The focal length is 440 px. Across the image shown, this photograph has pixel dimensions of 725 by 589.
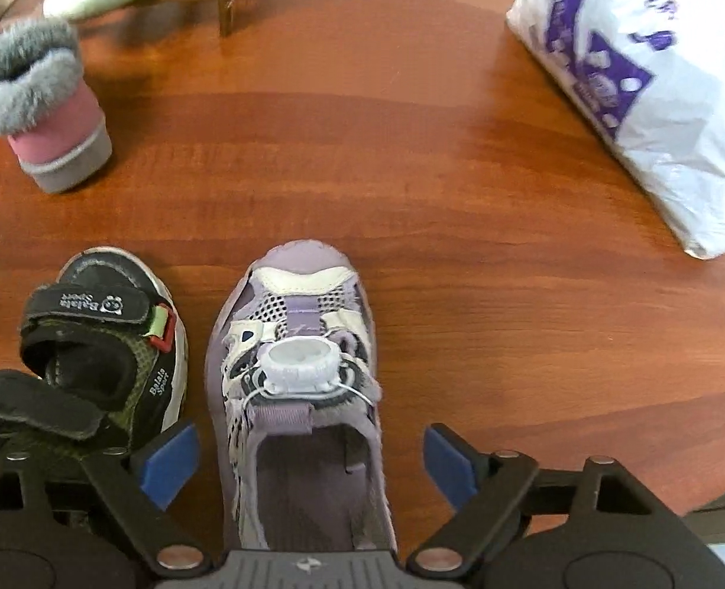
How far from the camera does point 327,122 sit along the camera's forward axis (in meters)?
0.321

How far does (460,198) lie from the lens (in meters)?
0.313

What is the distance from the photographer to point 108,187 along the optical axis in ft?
0.856

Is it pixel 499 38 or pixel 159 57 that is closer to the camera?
pixel 159 57

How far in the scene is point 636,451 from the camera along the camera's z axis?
0.842ft

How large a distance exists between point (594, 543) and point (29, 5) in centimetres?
70.5

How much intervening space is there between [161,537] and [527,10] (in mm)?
539

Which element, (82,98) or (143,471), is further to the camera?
(82,98)

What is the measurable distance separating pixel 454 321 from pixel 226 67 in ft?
0.926

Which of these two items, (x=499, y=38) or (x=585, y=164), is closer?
(x=585, y=164)

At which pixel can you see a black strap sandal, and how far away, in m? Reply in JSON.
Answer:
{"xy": [100, 354], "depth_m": 0.164}

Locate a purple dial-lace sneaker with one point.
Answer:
(301, 363)

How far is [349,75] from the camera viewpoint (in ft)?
1.160

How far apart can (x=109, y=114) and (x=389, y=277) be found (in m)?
0.256

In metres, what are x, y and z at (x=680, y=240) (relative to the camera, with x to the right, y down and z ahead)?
(0.324, -0.059, 0.358)

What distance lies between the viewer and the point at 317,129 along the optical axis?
315 millimetres

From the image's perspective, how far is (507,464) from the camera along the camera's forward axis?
0.284 feet

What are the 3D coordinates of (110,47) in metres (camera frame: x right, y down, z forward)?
(-0.236, -0.249, 0.329)

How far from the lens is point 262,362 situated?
14.8 cm
